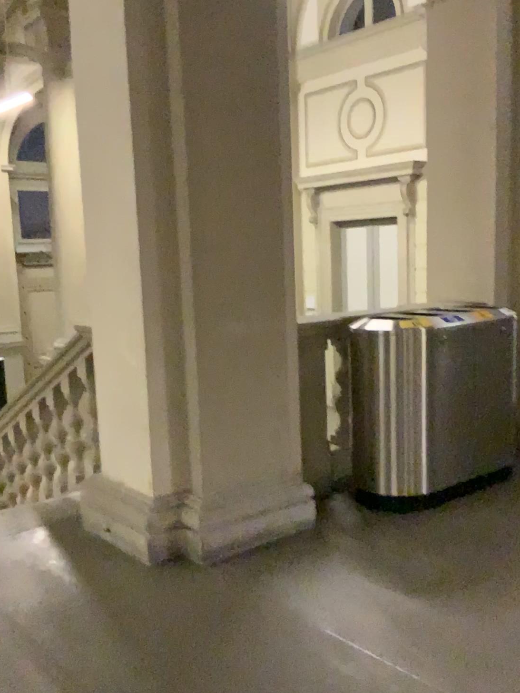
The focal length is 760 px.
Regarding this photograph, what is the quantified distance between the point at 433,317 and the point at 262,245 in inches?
40.3

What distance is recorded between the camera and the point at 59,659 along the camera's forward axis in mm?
2659

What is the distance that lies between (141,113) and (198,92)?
0.27m

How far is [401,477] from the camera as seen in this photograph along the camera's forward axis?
3945mm

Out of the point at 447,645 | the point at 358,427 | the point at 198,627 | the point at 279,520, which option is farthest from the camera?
the point at 358,427

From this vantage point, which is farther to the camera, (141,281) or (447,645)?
(141,281)

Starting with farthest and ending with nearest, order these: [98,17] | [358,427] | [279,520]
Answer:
1. [358,427]
2. [279,520]
3. [98,17]

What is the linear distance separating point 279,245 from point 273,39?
0.99m

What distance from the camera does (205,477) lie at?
3.55m

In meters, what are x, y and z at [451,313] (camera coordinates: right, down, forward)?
(1.04, -0.18, 4.12)

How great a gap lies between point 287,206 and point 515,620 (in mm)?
2157

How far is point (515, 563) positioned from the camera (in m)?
3.34

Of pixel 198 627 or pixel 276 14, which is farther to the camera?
pixel 276 14

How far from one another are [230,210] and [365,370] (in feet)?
3.79

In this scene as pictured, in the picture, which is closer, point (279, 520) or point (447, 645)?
point (447, 645)

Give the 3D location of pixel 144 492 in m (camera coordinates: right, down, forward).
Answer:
(-0.55, 0.69, 3.61)

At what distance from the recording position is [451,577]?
3.22m

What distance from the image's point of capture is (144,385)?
3.49 meters

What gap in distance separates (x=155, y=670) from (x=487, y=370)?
256cm

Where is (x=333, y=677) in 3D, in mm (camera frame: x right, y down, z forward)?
(242, 1086, 2484)

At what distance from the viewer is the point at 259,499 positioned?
369 centimetres

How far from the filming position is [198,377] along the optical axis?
350 cm

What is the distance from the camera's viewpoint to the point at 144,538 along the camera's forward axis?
3.49m
